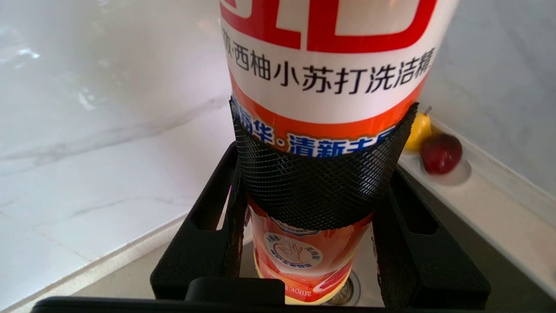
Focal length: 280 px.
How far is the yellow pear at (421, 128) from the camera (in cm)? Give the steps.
Physical size: about 10.5 cm
Opposite edges: (414, 151), (429, 106)
Size in the image = sqrt((429 - 414)^2 + (151 - 106)^2) = 47 px
Distance = focal length * physical size / size in the image = 280 * 10.5 / 47 = 62.6 cm
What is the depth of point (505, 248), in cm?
49.7
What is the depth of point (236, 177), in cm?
11.0
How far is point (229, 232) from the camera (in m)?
0.088
